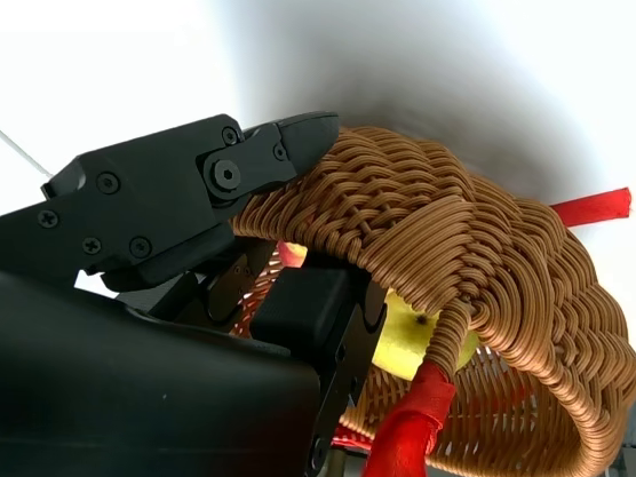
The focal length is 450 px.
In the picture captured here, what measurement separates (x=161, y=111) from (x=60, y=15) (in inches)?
2.29

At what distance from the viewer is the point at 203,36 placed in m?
0.195

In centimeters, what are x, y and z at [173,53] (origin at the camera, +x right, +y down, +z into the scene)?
(-6.5, -8.4, 20.6)

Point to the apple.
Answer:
[412, 331]

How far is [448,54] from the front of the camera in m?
0.176

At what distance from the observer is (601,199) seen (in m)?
0.212

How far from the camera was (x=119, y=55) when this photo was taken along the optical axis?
21.4 cm

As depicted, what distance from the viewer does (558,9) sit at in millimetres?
155

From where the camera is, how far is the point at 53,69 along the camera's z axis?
0.229 metres

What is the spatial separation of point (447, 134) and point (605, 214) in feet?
0.294

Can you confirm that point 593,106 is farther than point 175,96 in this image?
No

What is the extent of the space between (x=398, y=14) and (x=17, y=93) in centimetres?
21.1

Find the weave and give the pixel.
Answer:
(503, 283)

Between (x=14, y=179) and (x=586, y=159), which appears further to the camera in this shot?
(x=14, y=179)

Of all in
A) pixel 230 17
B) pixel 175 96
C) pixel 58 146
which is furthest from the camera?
pixel 58 146

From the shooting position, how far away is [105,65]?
0.724 feet

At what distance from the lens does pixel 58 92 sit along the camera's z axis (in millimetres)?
241

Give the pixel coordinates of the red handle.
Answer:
(406, 466)

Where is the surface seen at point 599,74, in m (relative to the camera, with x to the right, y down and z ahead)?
(0.106, -0.062, 0.168)

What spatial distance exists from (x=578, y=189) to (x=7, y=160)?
13.55 inches
